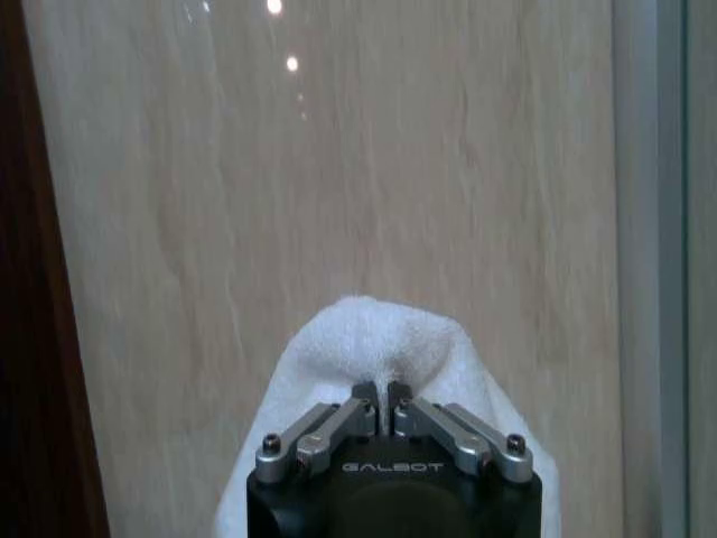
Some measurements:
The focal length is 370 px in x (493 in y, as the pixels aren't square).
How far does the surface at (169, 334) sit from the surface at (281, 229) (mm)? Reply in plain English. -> About 97 mm.
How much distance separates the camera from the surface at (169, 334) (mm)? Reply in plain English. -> 258 mm.
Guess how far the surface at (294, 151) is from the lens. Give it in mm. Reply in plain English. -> I'd say 253 mm.
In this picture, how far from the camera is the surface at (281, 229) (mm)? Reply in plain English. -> I'd say 257 mm.
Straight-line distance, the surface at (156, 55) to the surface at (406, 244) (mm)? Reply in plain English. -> Close to 196 mm.
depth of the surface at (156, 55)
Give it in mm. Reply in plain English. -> Its depth is about 245 mm.
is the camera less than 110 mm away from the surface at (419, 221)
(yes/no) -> no
